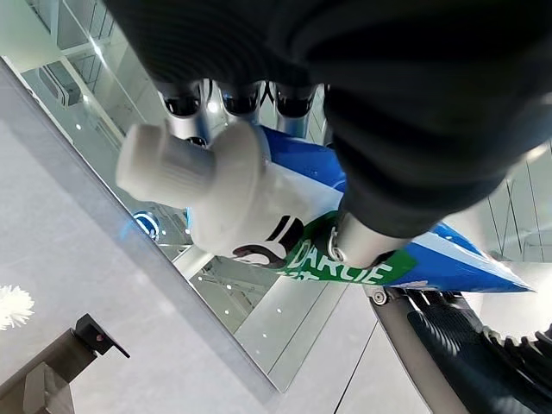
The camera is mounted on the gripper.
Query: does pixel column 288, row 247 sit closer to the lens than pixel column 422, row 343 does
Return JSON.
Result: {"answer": true}
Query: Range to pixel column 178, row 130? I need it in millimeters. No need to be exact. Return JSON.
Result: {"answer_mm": 116}
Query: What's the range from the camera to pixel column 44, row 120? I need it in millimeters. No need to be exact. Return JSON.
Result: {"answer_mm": 348}
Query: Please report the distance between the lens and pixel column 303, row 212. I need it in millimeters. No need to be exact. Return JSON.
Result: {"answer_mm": 102}
